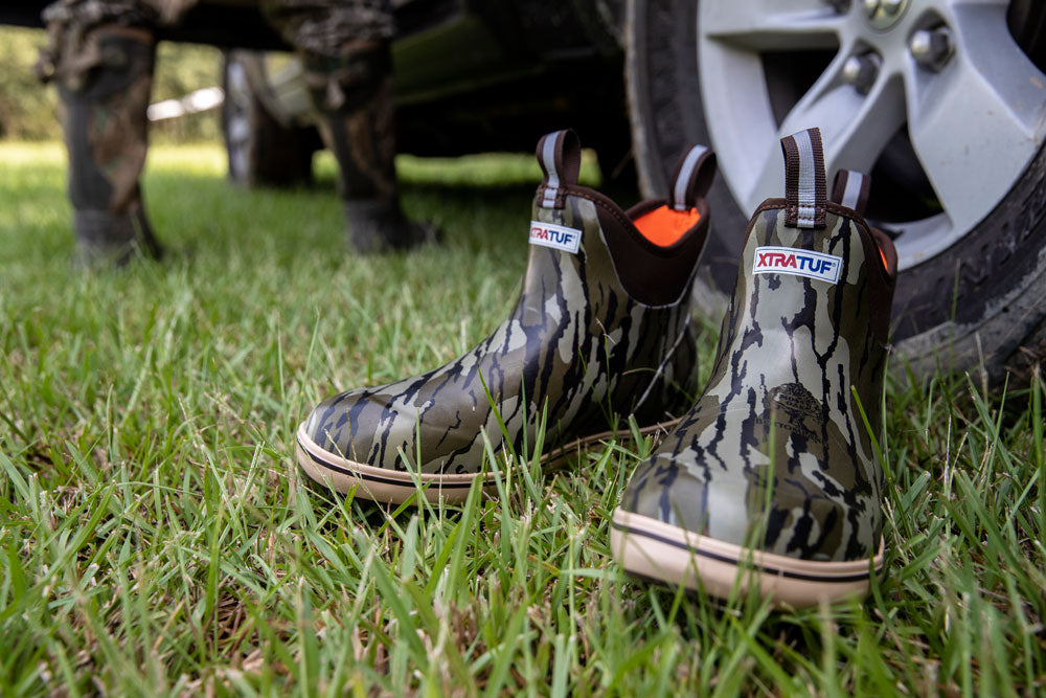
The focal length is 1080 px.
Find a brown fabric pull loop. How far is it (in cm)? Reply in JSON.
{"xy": [804, 180], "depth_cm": 53.8}
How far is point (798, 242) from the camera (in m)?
0.55
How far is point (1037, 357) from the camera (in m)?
0.61
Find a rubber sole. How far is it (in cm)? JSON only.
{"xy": [411, 482], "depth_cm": 56.3}
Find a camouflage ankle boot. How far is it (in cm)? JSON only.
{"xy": [778, 413], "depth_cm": 51.5}
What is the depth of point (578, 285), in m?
0.60
